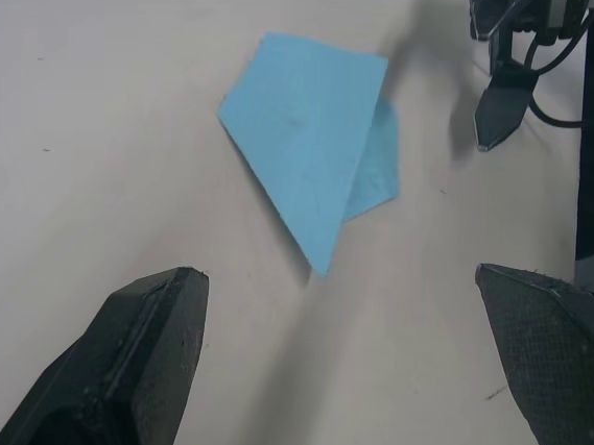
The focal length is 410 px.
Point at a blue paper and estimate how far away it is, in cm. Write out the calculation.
Pixel: (297, 114)
Endpoints: (219, 118), (357, 168)
Size in pixels = sqrt((357 - 219)**2 + (168 - 118)**2) = 147 px
True size ~ 7.4 cm
Depth = focal length * true size / size in pixels = 410 * 7.4 / 147 = 20.6 cm
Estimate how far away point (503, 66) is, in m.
0.244
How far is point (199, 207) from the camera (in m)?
0.181
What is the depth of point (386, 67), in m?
0.251
